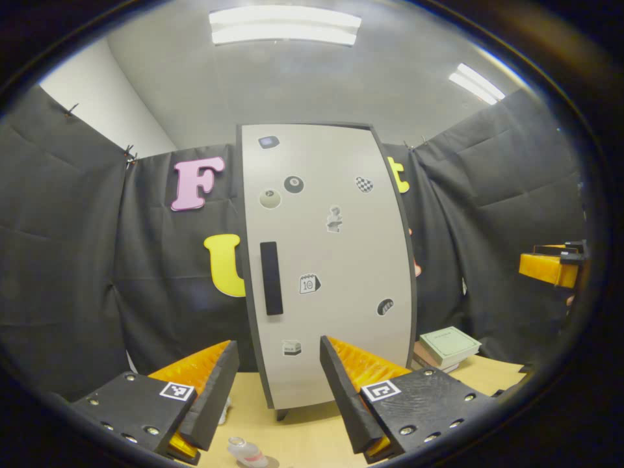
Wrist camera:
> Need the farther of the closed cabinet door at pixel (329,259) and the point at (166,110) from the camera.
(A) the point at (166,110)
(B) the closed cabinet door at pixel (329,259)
A
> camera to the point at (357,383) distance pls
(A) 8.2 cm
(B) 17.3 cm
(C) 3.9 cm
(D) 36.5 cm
A
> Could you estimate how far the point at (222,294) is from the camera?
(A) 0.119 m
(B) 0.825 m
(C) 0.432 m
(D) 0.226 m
B
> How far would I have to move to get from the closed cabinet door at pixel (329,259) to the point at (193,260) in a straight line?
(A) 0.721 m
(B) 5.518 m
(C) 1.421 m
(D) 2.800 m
A
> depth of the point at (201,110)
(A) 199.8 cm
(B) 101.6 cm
A
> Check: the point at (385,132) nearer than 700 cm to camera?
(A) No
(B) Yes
B
